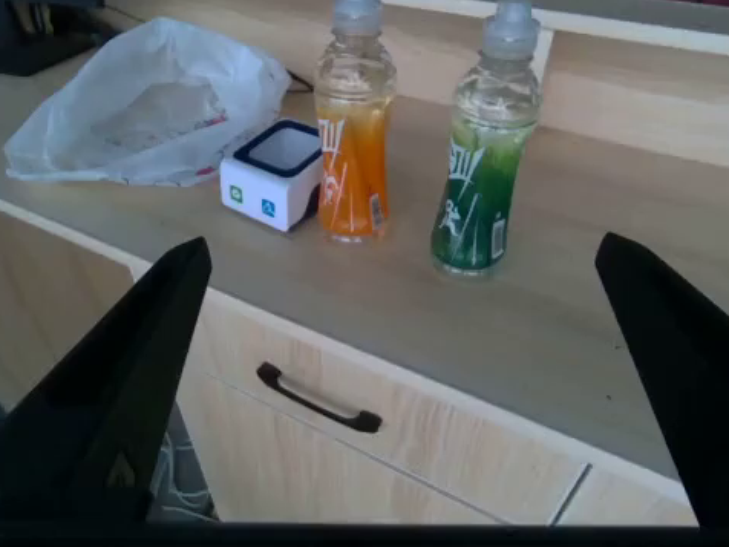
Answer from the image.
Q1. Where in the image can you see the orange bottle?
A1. x=351, y=127

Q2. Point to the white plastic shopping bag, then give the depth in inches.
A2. x=144, y=103, 30.2 in

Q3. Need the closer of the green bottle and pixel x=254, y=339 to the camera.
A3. green bottle

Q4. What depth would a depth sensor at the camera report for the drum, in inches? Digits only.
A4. Not visible.

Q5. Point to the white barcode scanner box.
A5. x=270, y=175

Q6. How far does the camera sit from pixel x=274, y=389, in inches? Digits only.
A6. 20.1

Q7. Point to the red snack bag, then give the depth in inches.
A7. Not in the image.

